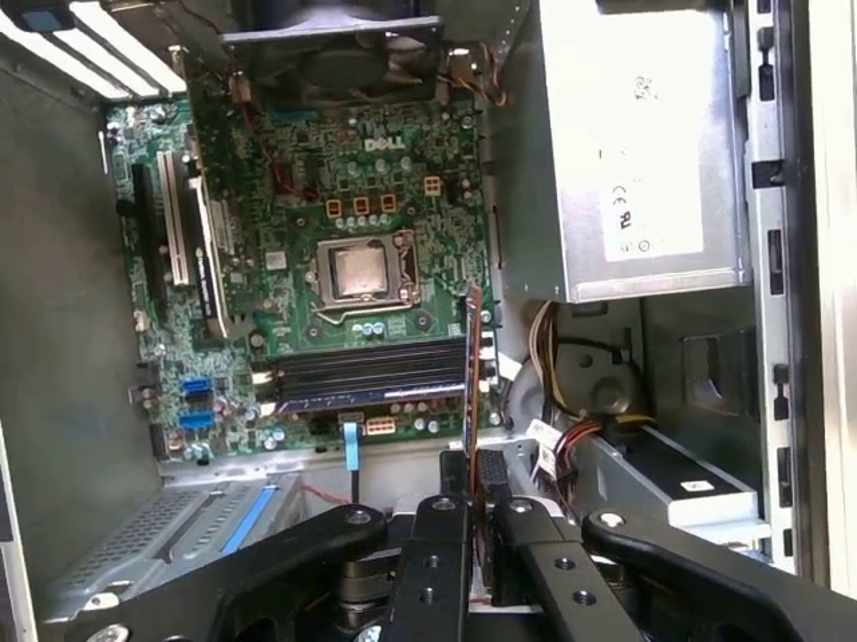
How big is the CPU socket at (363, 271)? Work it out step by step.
Real span ≈ 6.9 cm
Endpoints: (314, 276), (416, 267)
Span in the image = √((416 - 314)² + (276 - 267)²) = 102 px
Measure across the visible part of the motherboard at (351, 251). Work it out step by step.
Real span ≈ 24.5 cm
Endpoints: (129, 272), (488, 239)
Span in the image = √((488 - 129)² + (272 - 239)²) = 361 px
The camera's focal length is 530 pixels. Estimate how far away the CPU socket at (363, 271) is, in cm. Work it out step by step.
Distance from the camera = focal length × real span / span in the image = 530 × 6.9 / 102 = 35.9 cm
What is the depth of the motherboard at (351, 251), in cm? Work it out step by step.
Distance from the camera = focal length × real span / span in the image = 530 × 24.5 / 361 = 36.0 cm
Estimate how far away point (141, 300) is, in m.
0.358
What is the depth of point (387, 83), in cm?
27.9
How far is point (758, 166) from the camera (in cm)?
21.4
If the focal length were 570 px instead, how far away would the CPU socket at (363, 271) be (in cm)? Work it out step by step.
Distance from the camera = focal length × real span / span in the image = 570 × 6.9 / 102 = 38.6 cm
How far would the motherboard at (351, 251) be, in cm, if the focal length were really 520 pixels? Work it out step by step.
Distance from the camera = focal length × real span / span in the image = 520 × 24.5 / 361 = 35.3 cm
